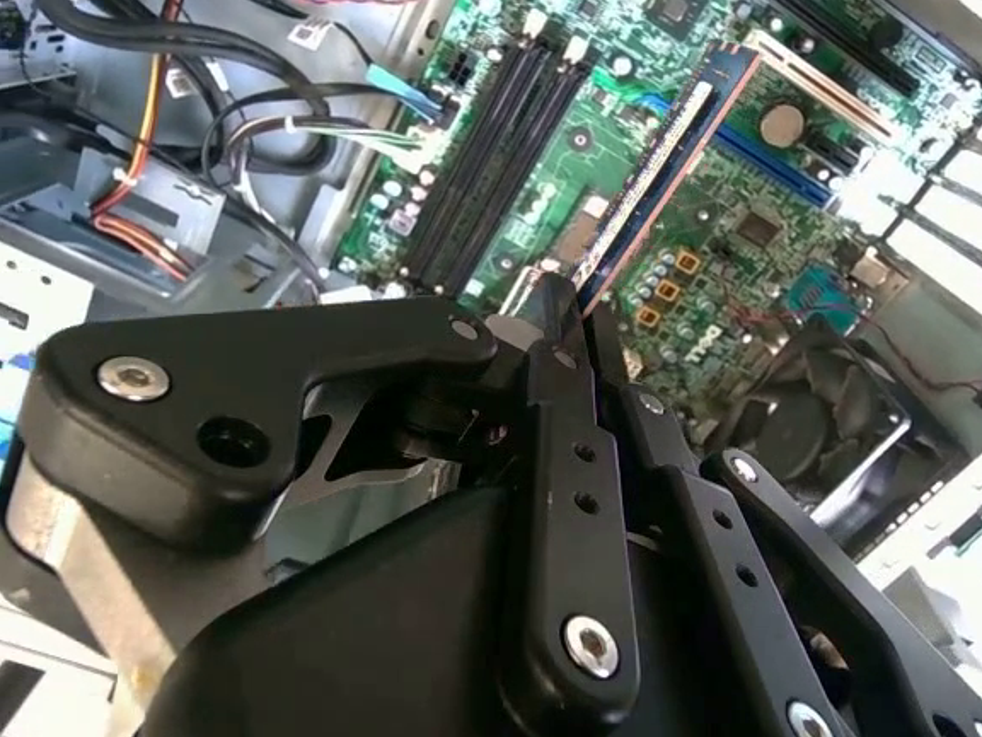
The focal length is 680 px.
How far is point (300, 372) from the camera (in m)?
0.082
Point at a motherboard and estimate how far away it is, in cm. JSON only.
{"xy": [568, 75], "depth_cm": 31.0}
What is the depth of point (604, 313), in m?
0.154
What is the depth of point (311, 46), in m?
0.299
